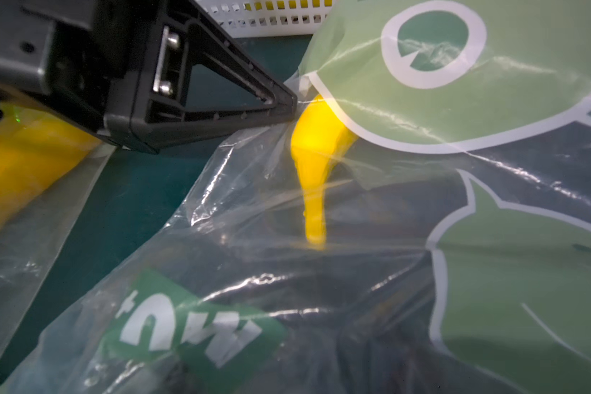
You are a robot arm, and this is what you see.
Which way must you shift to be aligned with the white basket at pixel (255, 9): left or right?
left
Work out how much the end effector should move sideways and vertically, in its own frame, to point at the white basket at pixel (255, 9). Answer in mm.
left 43; up 126
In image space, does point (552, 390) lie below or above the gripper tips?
below
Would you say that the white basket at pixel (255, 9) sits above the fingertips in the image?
yes
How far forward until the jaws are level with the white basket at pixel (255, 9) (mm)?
212
